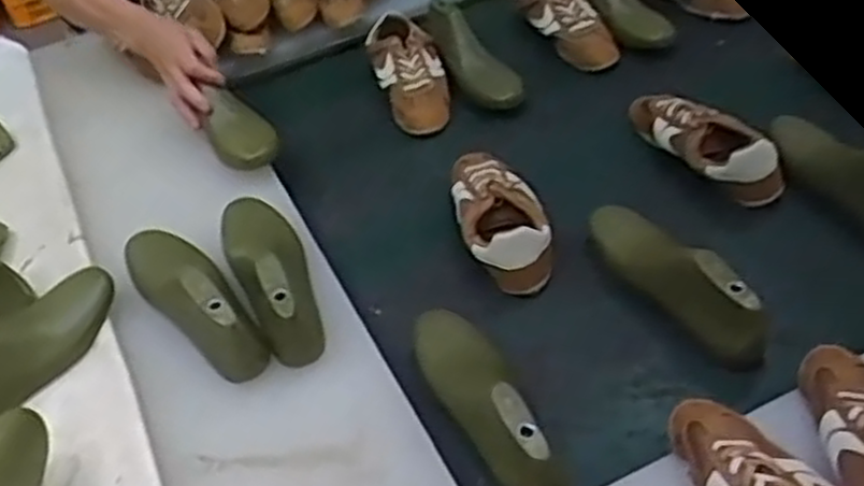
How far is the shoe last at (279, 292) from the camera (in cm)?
89.8
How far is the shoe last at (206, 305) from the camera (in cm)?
88.6
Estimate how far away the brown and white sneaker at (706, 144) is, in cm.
106.8
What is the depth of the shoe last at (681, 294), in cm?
90.9
